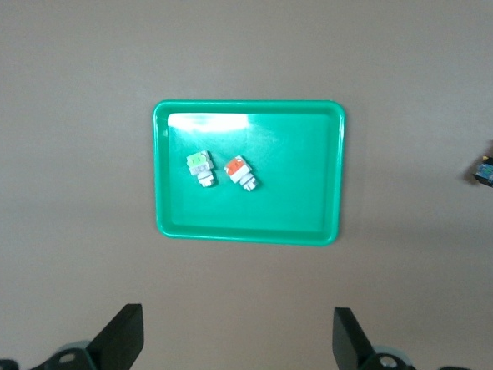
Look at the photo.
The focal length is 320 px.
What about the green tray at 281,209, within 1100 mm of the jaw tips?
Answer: yes
